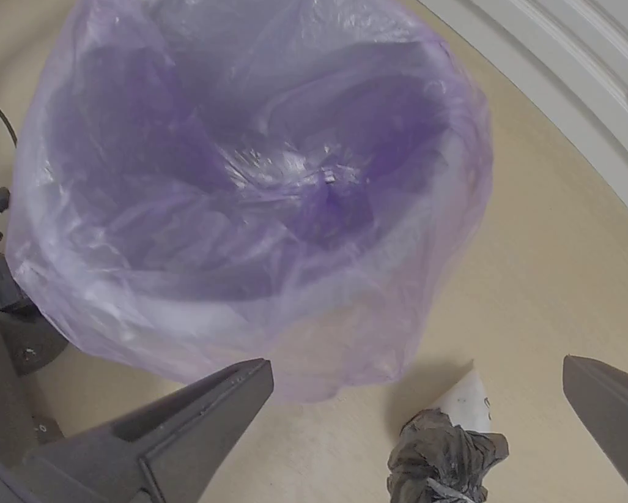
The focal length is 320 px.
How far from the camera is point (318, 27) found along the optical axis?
0.19 m

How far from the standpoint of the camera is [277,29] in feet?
0.63

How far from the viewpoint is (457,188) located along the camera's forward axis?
0.412 feet

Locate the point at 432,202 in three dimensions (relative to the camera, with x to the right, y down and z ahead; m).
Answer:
(0.049, -0.020, 0.124)

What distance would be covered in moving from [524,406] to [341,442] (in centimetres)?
22.2

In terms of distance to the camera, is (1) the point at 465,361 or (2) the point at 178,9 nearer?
(2) the point at 178,9

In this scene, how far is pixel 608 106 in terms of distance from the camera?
296 millimetres

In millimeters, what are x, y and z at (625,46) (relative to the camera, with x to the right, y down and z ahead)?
(386, -261, 221)

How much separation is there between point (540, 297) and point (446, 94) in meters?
0.33

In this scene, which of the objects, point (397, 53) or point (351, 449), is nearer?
point (397, 53)

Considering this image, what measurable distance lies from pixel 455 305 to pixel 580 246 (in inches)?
9.13

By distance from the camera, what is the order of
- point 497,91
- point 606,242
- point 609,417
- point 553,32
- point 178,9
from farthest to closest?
point 497,91
point 606,242
point 553,32
point 178,9
point 609,417

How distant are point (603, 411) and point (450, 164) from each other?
0.11 m

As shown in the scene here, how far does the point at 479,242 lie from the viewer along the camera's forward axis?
0.37 m

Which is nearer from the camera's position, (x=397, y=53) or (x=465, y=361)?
(x=397, y=53)

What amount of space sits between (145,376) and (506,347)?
0.41m

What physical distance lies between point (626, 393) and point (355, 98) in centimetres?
22.9

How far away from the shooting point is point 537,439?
0.990 feet

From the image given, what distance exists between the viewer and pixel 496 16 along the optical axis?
1.193 ft

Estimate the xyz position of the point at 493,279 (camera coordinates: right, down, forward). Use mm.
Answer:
(220, 41, 354)

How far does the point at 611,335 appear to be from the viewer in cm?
32.4

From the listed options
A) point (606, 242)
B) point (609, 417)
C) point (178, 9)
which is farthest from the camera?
point (606, 242)

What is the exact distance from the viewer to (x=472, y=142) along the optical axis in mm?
135
